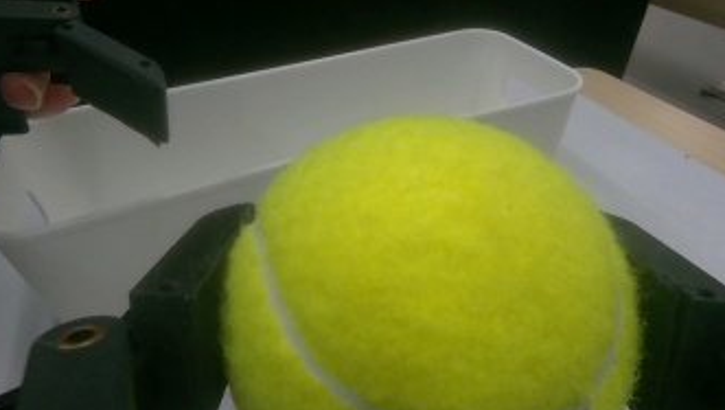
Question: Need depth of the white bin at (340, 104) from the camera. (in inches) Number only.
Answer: 11.4

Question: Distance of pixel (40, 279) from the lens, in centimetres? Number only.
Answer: 18.2

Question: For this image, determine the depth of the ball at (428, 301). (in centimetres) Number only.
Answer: 6.1

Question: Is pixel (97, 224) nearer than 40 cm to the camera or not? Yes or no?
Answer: Yes.

